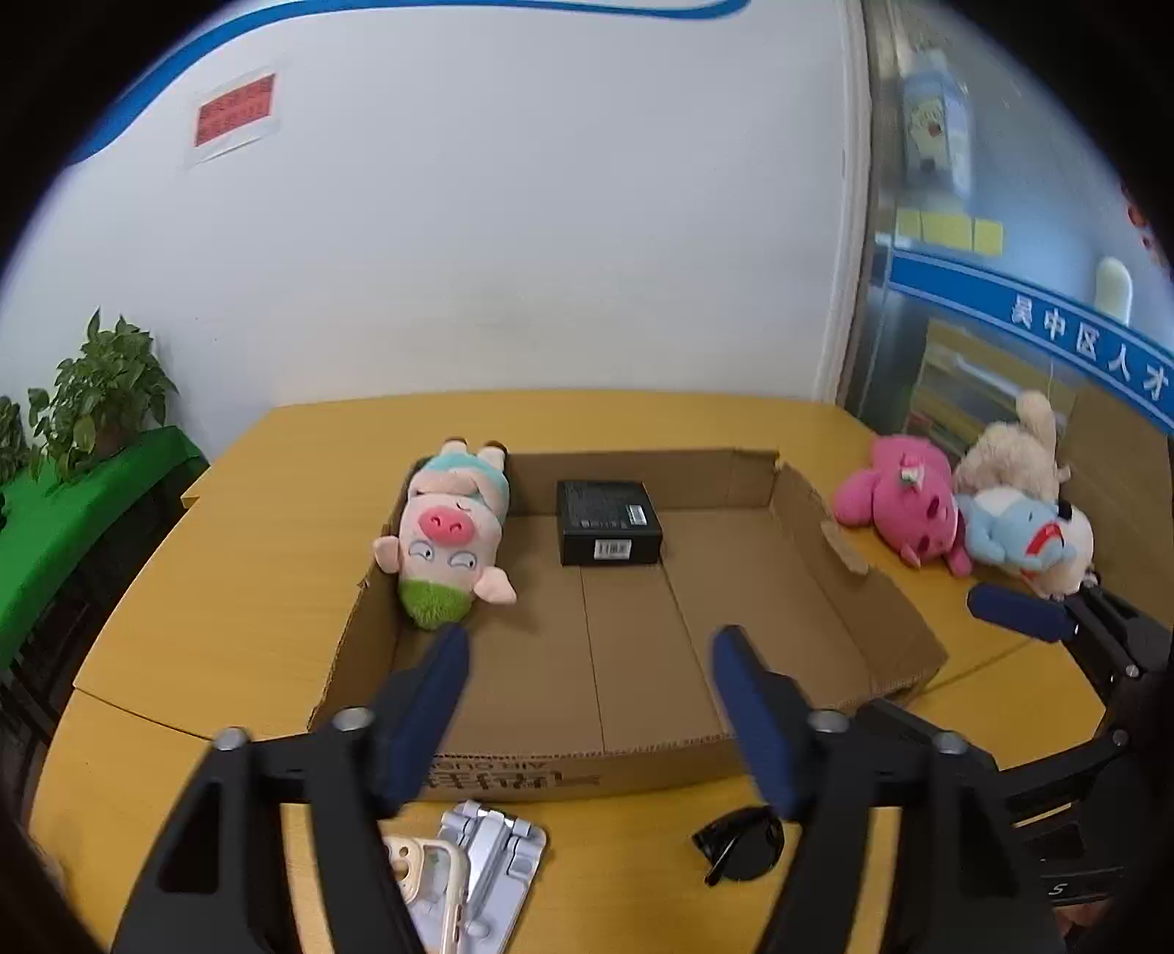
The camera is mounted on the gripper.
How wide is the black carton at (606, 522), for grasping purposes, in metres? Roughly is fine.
0.10

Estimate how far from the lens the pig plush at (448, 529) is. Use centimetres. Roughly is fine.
34

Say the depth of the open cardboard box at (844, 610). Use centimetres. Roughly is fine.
40

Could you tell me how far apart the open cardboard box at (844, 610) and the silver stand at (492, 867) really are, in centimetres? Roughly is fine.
39

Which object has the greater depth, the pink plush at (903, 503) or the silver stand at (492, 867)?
pink plush

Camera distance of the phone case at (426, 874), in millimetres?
185

